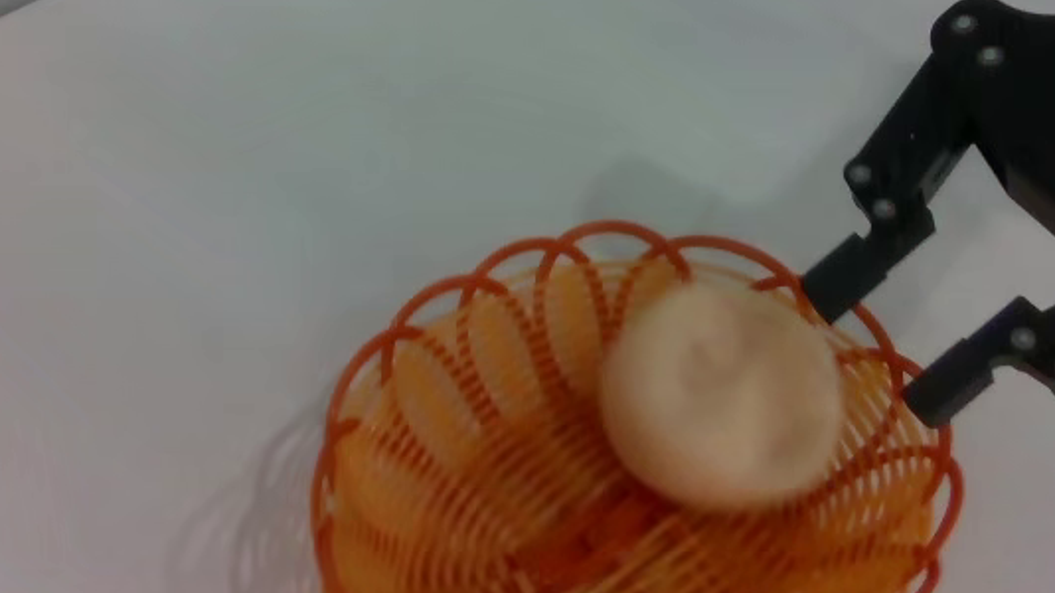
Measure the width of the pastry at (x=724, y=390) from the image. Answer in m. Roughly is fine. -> About 0.06 metres, judging by the image.
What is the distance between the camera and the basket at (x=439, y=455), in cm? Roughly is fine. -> Depth: 32 centimetres.
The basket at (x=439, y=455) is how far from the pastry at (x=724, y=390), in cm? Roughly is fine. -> Roughly 8 centimetres in a straight line.
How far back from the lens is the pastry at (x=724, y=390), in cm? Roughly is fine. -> I'd say 31 centimetres.
